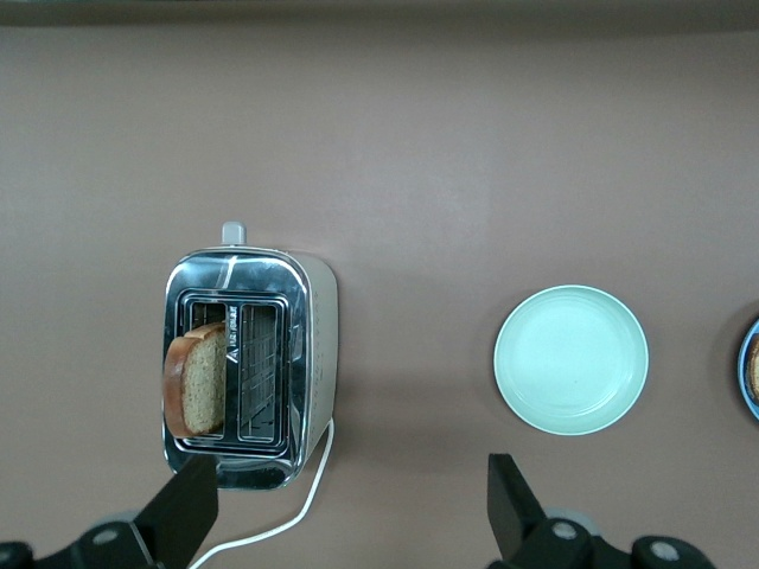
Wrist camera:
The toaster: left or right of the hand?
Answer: Left
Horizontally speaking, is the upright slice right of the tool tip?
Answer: No
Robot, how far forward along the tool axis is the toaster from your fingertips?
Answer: 29.8 cm
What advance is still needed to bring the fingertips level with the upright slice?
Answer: 27.1 cm
